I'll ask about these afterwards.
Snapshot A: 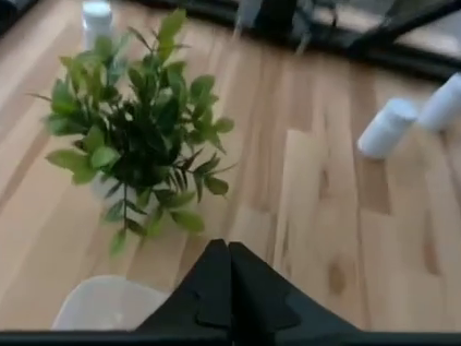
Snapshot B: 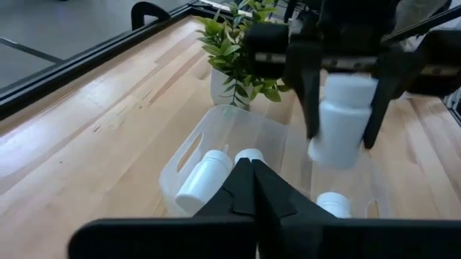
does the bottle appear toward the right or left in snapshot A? Right.
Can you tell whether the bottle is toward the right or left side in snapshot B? Right.
